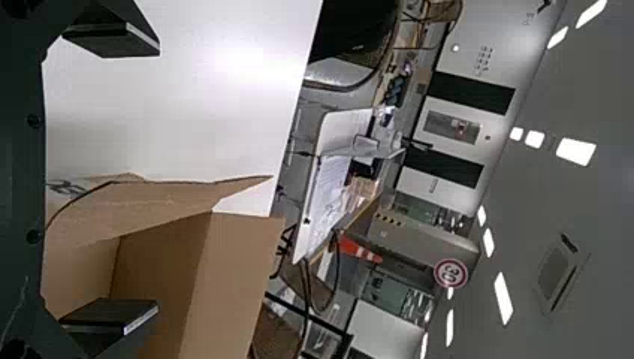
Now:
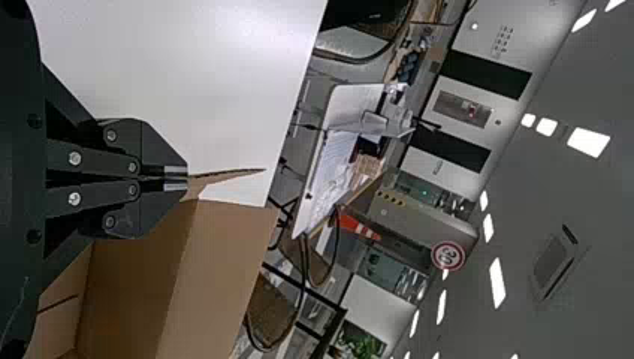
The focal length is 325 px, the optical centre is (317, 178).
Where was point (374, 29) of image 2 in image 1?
[359, 58]
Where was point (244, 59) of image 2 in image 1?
[241, 95]
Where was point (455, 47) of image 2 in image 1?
[439, 68]
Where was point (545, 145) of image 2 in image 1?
[535, 157]
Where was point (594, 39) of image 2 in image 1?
[569, 54]
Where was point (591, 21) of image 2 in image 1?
[564, 38]
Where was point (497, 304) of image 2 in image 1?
[505, 320]
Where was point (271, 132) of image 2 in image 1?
[268, 160]
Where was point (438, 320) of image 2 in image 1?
[448, 342]
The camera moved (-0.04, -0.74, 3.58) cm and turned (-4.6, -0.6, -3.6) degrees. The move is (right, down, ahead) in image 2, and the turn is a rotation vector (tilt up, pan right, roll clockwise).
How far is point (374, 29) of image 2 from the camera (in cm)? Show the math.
Match in image 1: (359, 58)
Lens distortion: small
With the camera's turn undone = (359, 58) rotated by (4.6, 0.6, 3.6) degrees = (372, 30)
Disparity in x = 372 - 374 = -2 px, too small to triangulate
Depth by eye ≈ 123.8 cm
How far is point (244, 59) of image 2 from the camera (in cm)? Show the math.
Match in image 1: (241, 95)
Lens distortion: small
With the camera's turn undone = (241, 95) rotated by (4.6, 0.6, 3.6) degrees = (249, 62)
Disparity in x = 249 - 244 = 5 px, too small to triangulate
Depth by eye ≈ 39.4 cm
